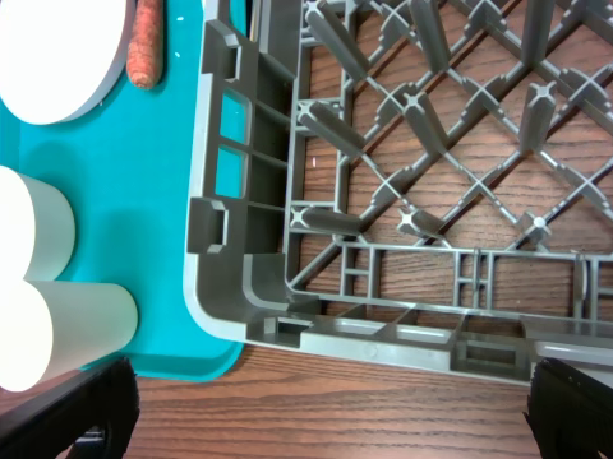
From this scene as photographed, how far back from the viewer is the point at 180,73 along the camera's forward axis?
1.176 feet

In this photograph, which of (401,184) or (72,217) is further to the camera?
(72,217)

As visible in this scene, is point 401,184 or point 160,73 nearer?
point 401,184

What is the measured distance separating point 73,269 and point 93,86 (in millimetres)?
171

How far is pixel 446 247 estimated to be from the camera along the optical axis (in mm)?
245

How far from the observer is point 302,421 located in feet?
0.977

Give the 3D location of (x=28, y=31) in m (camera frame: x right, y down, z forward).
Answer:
(-0.275, -0.197, 0.425)

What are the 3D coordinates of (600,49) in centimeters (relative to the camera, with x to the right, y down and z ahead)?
(16.7, -10.2, 22.2)

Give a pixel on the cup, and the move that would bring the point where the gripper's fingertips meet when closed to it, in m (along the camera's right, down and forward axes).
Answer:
(49, 334), offset (-0.176, 0.036, 0.190)

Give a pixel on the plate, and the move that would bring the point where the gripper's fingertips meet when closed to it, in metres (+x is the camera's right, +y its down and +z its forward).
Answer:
(61, 58), offset (-0.246, -0.204, 0.324)

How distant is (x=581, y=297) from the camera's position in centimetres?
21.1

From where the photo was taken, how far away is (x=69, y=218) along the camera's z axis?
39.1 centimetres

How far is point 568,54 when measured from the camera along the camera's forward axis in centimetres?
22.9

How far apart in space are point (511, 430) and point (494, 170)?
15.5 centimetres

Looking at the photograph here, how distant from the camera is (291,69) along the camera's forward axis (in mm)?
282

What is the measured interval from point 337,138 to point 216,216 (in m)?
0.079

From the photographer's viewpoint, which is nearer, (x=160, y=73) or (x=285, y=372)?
(x=285, y=372)

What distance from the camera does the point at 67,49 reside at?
1.367 ft

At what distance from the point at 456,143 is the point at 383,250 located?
0.081 metres

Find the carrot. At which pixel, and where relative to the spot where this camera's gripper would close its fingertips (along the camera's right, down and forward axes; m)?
(147,45), offset (-0.135, -0.185, 0.249)
